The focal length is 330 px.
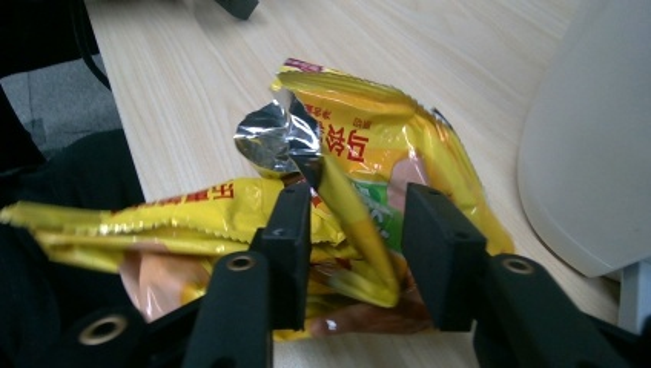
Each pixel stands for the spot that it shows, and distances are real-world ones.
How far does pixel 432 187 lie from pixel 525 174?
0.088 metres

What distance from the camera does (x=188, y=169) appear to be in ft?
0.658

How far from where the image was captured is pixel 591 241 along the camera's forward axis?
0.127 metres

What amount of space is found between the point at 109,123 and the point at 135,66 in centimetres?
112.2

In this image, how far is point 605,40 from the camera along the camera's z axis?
0.104 m

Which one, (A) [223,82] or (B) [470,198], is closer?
(B) [470,198]

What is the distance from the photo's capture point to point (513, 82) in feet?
0.708

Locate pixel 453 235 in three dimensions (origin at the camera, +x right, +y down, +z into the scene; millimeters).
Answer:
(28, 11, 73)

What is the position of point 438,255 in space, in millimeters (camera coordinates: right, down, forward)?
(26, 17, 77)

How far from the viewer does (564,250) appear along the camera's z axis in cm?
14.3

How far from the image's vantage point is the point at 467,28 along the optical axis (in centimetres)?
24.9

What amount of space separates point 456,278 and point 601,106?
8.1cm

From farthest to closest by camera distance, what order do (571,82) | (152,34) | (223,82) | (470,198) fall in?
(152,34)
(223,82)
(571,82)
(470,198)

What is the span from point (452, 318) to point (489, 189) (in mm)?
119

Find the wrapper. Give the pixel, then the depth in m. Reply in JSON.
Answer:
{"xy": [369, 121], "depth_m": 0.138}

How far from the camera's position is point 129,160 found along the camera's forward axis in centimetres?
30.9

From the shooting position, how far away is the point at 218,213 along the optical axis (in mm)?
118

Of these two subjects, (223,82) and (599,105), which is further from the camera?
(223,82)
